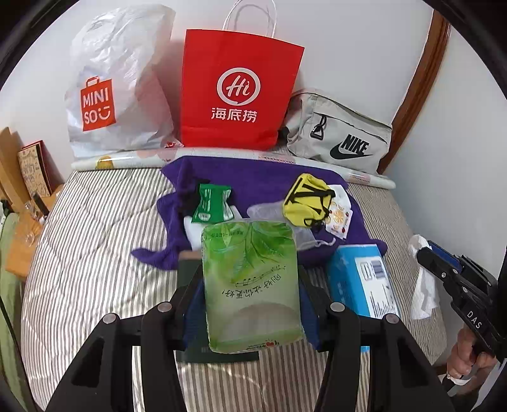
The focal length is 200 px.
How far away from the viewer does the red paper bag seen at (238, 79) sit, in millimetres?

approximately 302 mm

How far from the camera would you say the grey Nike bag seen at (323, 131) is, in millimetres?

approximately 403 mm

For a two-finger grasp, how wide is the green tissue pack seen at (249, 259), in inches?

approximately 2.0 in

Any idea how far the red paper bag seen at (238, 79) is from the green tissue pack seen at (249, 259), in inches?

approximately 13.8 in

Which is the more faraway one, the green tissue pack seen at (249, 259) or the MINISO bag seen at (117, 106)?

the MINISO bag

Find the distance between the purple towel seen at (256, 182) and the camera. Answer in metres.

approximately 0.374 m

